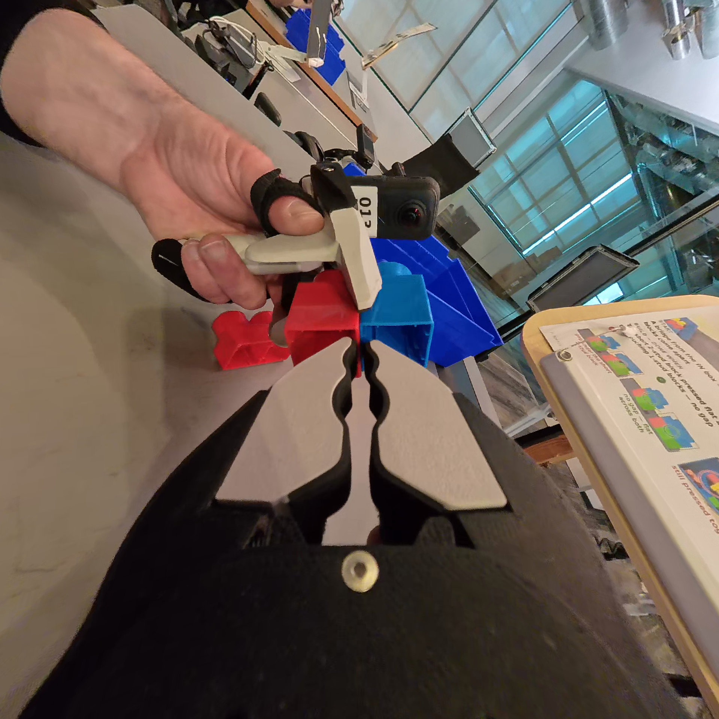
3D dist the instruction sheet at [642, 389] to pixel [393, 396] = 270 mm
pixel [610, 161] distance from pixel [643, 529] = 7105 mm
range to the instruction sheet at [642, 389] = 248 mm
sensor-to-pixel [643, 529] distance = 186 mm
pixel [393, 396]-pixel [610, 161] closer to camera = Pixel [393, 396]
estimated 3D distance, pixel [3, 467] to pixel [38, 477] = 13 mm
